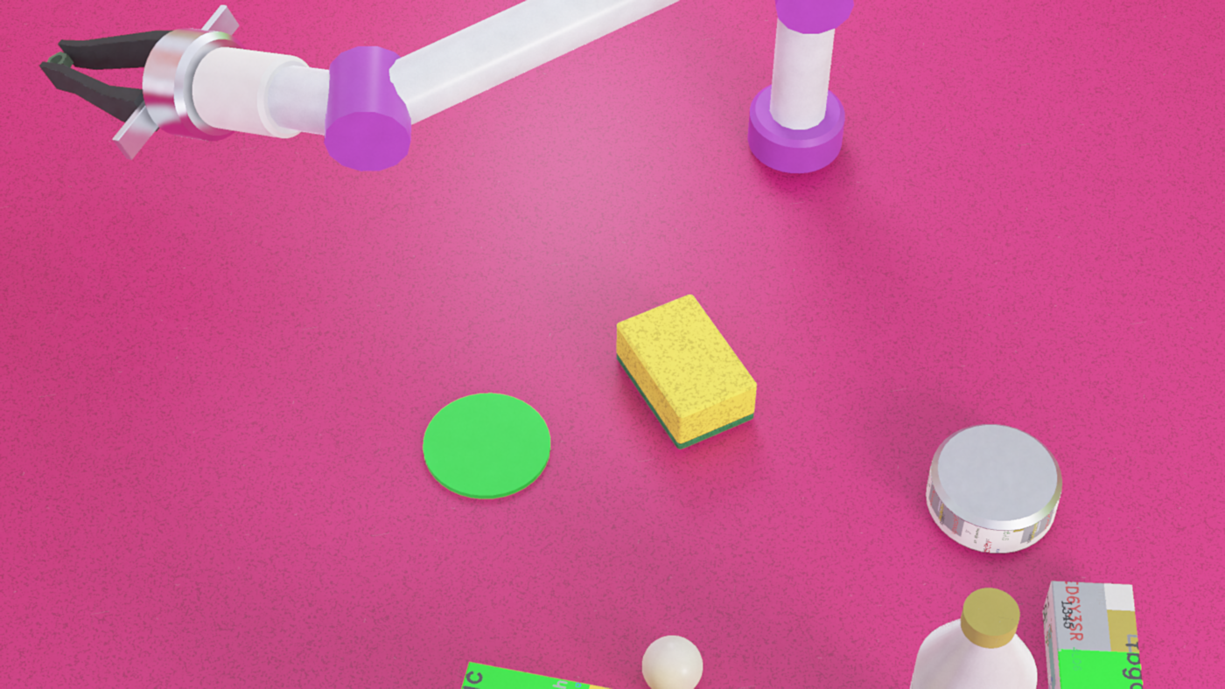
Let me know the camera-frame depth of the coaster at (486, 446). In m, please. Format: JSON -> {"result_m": 1.51}
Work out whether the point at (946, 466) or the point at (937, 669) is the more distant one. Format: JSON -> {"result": "point at (946, 466)"}
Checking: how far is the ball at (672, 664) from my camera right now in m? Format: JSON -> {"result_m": 1.37}
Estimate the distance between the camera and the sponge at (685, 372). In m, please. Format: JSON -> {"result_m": 1.51}
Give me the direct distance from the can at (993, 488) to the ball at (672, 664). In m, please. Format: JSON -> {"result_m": 0.25}
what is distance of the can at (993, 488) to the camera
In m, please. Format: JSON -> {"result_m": 1.45}
